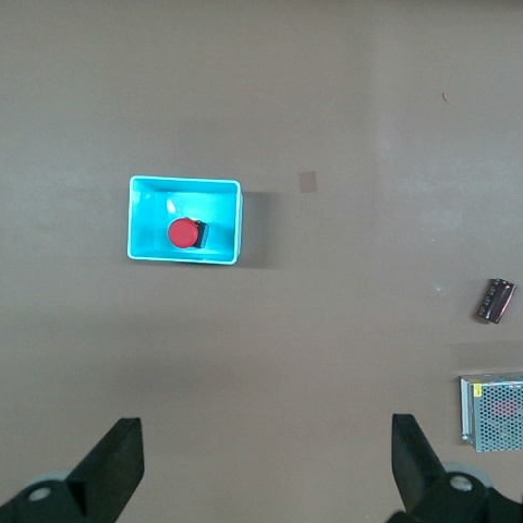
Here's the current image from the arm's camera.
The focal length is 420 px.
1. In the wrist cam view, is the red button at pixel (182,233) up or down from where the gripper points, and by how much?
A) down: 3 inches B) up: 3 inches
B
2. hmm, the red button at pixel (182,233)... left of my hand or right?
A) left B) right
A
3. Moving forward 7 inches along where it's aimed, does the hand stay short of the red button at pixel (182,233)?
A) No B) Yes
B
